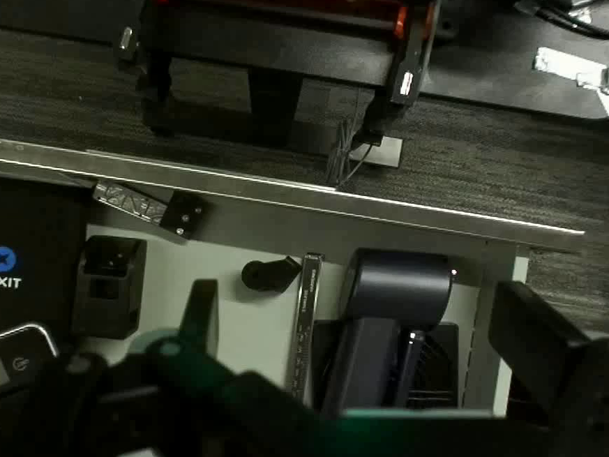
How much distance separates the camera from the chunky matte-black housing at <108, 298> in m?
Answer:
roughly 0.405 m
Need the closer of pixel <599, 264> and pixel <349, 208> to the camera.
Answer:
pixel <349, 208>
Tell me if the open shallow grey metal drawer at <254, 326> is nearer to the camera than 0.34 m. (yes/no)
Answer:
no
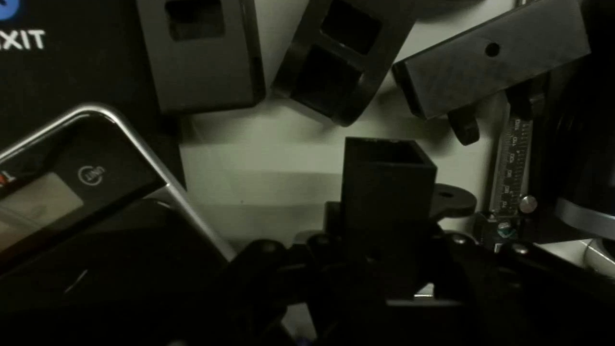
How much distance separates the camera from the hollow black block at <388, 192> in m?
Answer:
roughly 0.132 m
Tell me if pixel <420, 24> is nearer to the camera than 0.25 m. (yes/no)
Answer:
yes
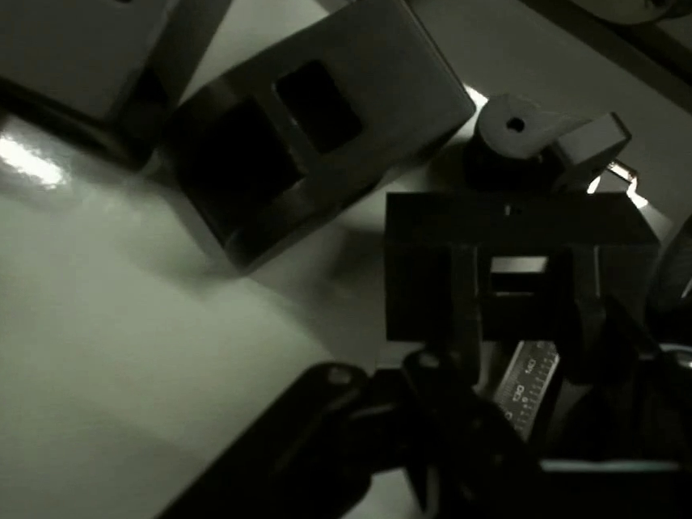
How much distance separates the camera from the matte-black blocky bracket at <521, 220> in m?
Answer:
roughly 0.155 m
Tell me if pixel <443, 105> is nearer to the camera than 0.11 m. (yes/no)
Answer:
no
